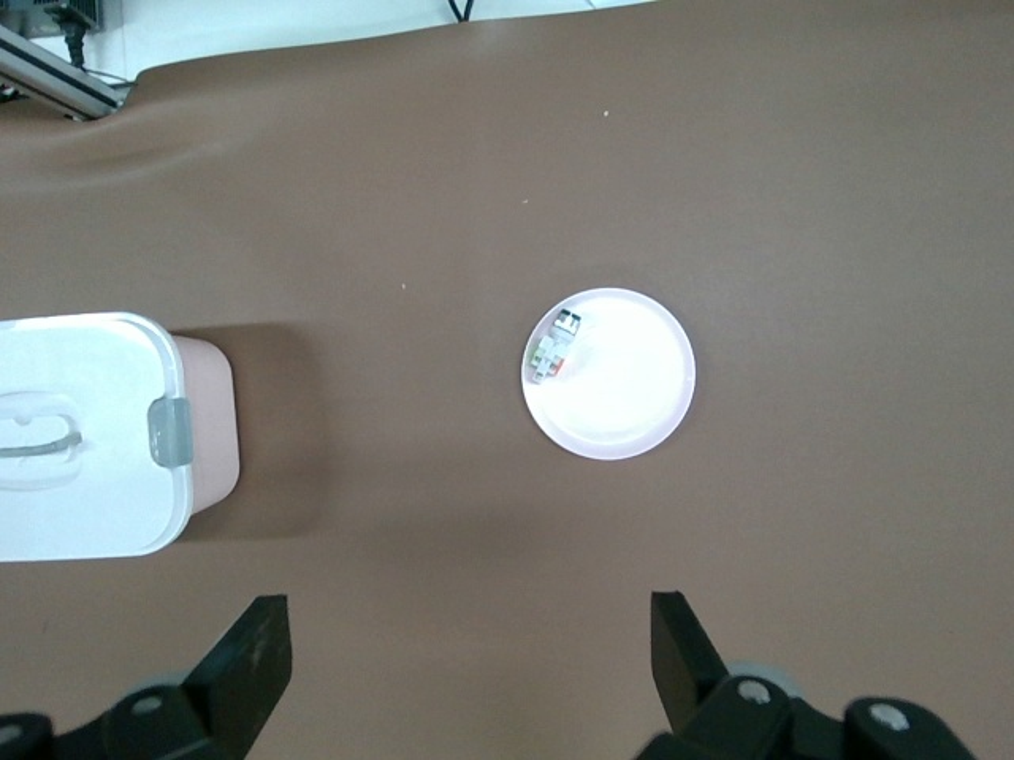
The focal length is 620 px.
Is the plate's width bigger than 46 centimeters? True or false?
False
